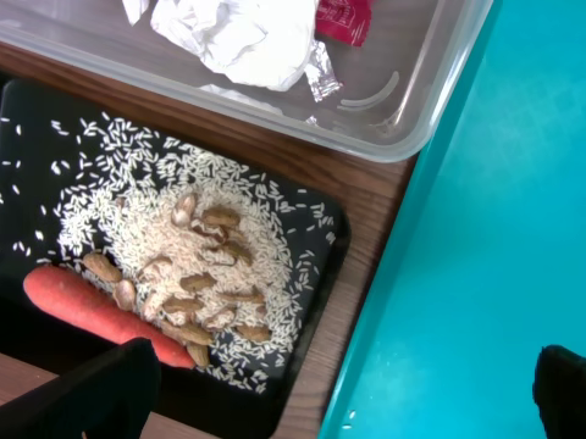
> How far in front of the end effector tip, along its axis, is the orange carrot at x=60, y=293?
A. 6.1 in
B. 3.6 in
A
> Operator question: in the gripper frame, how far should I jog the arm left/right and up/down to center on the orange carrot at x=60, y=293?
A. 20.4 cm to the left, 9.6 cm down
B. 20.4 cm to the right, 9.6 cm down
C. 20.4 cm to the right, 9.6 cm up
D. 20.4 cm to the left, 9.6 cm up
A
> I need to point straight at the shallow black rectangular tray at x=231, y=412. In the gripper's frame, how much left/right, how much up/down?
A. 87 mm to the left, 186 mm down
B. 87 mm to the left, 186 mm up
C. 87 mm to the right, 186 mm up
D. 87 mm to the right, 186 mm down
A
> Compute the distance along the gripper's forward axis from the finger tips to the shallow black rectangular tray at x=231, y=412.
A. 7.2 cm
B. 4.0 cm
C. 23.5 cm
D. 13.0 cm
D
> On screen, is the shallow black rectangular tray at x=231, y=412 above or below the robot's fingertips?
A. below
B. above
A
